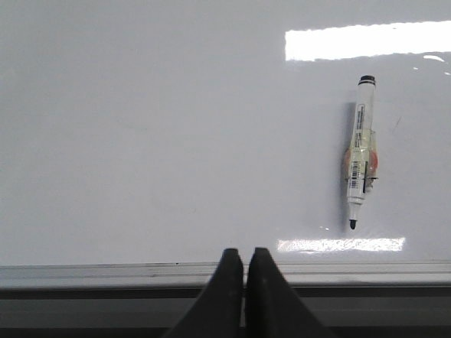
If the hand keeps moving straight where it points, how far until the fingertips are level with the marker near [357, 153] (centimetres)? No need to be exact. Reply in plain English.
Along the gripper's pointing direction, the marker near [357, 153] lies ahead of the fingertips by 21 centimeters.
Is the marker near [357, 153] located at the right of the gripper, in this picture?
Yes
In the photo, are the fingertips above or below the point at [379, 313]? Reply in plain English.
In the photo, the fingertips are above the point at [379, 313].
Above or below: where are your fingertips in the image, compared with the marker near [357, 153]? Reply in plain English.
The fingertips appear below the marker near [357, 153] in the image.
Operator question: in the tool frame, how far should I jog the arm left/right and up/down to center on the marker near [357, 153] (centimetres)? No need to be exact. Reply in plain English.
The alignment correction needed for the marker near [357, 153] in the tool frame is 10 centimeters to the right and 3 centimeters down.
